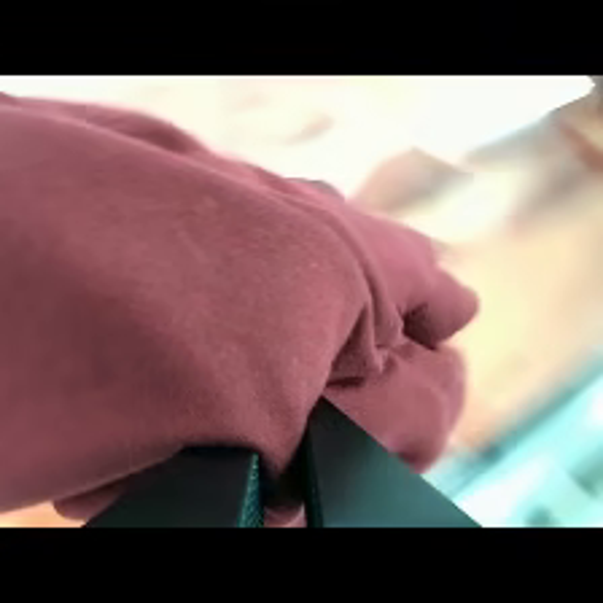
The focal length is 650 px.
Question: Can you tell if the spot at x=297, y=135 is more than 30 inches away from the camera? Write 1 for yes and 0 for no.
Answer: 0

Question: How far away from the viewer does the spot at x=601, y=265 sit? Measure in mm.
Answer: 634 millimetres.

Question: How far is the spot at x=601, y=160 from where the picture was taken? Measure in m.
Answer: 0.648 metres.

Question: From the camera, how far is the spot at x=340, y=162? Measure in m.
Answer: 0.551 metres.

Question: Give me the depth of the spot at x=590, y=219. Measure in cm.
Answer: 63.6 centimetres.

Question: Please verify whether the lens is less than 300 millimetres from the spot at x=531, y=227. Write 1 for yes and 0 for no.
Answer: 0

